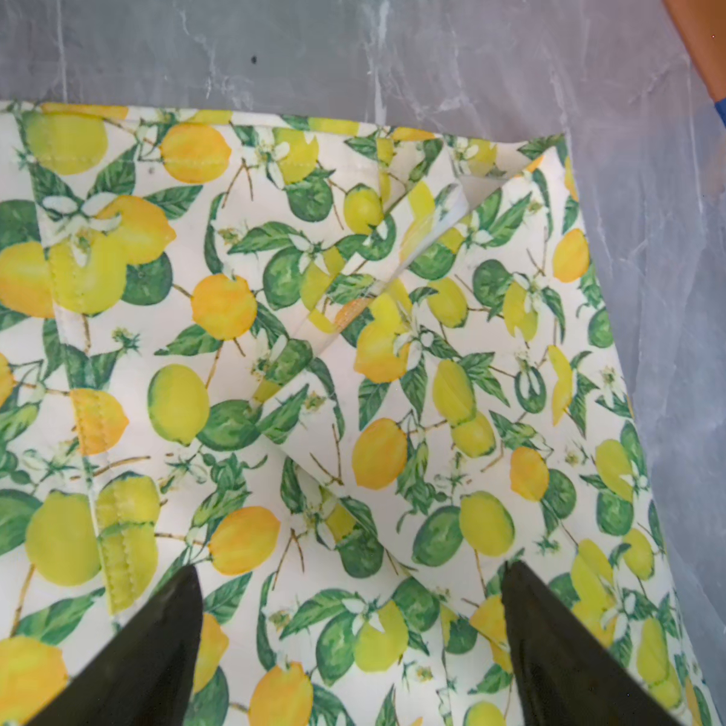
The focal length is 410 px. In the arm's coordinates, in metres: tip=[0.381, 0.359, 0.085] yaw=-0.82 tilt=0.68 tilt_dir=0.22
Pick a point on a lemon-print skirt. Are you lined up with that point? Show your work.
Lemon-print skirt: pixel (239, 346)
Going straight down, the gripper lands at: (293, 517)
Gap right in the picture: about -0.022 m
Gap up in the picture: about 0.060 m
Picture right, in the arm's axes = (cos(yaw), sin(yaw)) = (cos(-0.82), sin(-0.82)) = (0.682, -0.731)
Picture up, in the arm's axes = (-sin(yaw), cos(yaw)) = (0.731, 0.682)
Move = gap right * picture right + gap up * picture up = -0.022 * (0.682, -0.731) + 0.060 * (0.731, 0.682) = (0.029, 0.057) m
Target = tip + move = (0.381, 0.359) + (0.029, 0.057) = (0.410, 0.416) m
Length of the move = sqrt(0.029^2 + 0.057^2) = 0.064 m
Lined up (within 0.02 m)? 0.064 >= 0.02, so no
